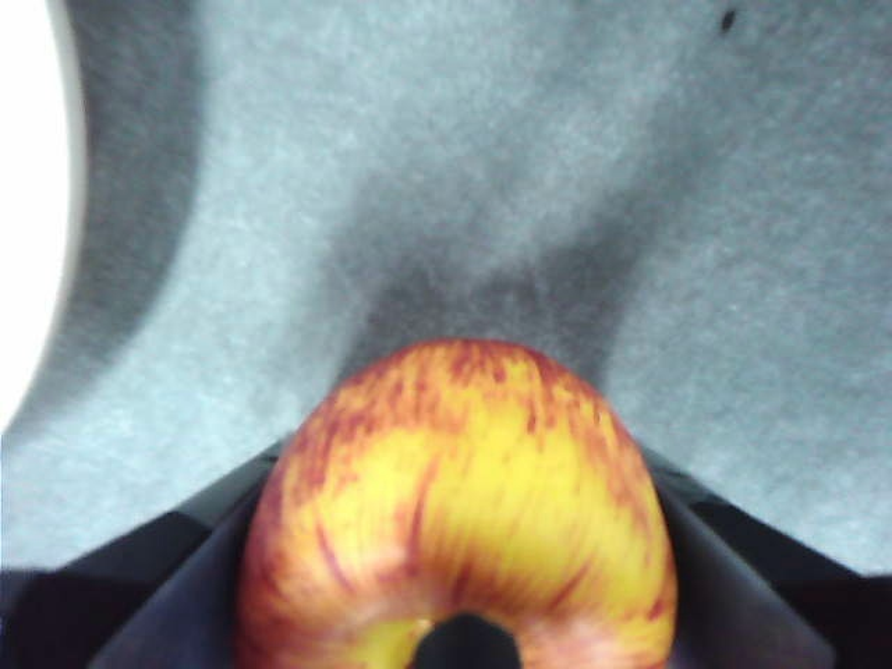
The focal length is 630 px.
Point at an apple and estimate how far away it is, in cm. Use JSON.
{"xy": [466, 480], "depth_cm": 7.9}
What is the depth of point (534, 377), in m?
0.093
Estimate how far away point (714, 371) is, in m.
0.140
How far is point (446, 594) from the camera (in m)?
0.076
